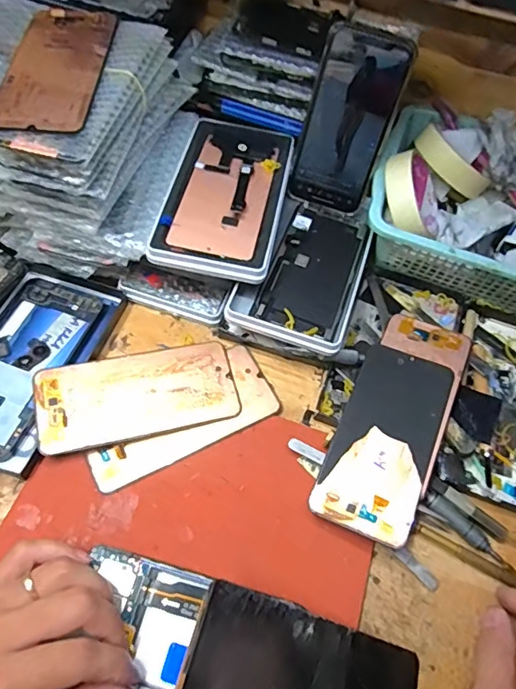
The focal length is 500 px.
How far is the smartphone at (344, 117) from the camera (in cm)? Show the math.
Edges: (377, 29), (320, 204)
True size parallel to the image plane ≈ 16.5 cm
Size in pixels = √((377 − 320)² + (204 − 29)²) = 184 px
Distance from the camera = focal length × true size ÷ size in pixels = 500 × 16.5 ÷ 184 = 44.8 cm
